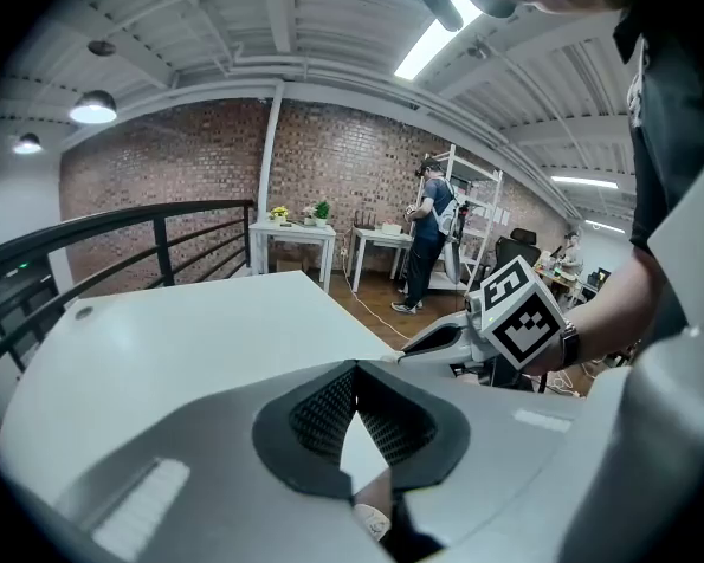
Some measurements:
How far from the camera would you say the surface at (386, 198) is, in metres? A rough figure will do.

2.4

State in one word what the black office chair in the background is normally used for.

Sitting

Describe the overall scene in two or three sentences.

This is a wide fisheye view of an indoor workspace with a brick wall, white tables, a black railing and ceiling lights. Dark gripper jaws are in the foreground above a white tabletop, and an arm on the right is next to a second device carrying a cube with black-and-white markers. In the background, someone wearing a headset and a backpack stands near a white shelving unit.

Is it the person located at (428, 239) or the surface at (394, 128) that's farther from the camera?

surface at (394, 128)

What's the distance to the surface at (418, 124) from the camera position, in metres? A rough figure will do.

2.0

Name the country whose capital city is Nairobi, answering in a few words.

Kenya, in East Africa

